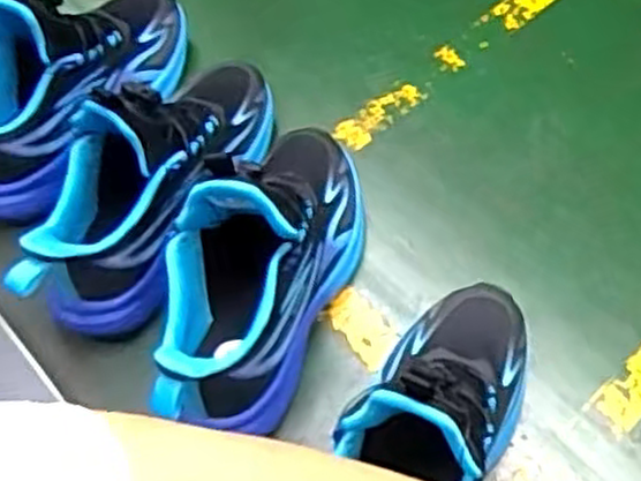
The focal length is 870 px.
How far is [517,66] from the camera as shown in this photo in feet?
2.411

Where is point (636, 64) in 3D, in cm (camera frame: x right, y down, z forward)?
(27.1, -15.0, 71.6)

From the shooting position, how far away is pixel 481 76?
735mm

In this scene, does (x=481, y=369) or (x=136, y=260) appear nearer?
(x=481, y=369)

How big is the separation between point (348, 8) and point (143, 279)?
1.103ft

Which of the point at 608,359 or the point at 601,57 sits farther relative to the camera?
the point at 601,57

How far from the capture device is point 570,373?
59.5 cm

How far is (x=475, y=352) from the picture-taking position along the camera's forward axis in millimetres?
557

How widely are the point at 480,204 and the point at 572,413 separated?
171 mm

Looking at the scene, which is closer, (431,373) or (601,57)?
(431,373)

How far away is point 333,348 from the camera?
2.036 feet

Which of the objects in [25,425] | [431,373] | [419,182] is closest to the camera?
[25,425]

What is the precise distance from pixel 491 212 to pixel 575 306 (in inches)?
3.76

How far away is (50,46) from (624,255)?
45.3cm

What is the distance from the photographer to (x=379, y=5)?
800 millimetres

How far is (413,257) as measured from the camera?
0.654 metres

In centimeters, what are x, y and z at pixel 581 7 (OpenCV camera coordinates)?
(23.9, -21.2, 76.5)

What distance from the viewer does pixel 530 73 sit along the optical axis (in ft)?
2.382

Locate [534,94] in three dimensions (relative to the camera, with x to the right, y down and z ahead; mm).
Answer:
(179, -122, 712)

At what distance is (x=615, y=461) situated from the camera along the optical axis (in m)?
0.563

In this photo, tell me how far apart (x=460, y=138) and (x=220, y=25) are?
260 mm

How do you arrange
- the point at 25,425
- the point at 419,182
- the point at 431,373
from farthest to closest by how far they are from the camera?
1. the point at 419,182
2. the point at 431,373
3. the point at 25,425

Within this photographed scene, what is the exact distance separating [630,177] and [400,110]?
0.643 ft
